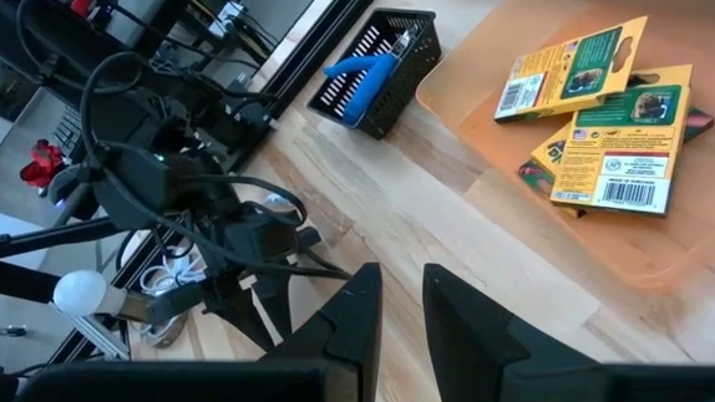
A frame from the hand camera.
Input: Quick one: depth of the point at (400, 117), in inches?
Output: 18.8 inches or so.
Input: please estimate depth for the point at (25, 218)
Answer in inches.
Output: About 149.1 inches.
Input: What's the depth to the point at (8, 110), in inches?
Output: Its depth is about 176.0 inches.
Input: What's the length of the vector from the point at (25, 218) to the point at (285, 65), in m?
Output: About 4.321 meters, straight-line.
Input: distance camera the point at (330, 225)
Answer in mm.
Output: Somewhere near 469 millimeters.
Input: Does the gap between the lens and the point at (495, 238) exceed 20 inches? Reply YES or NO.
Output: NO.
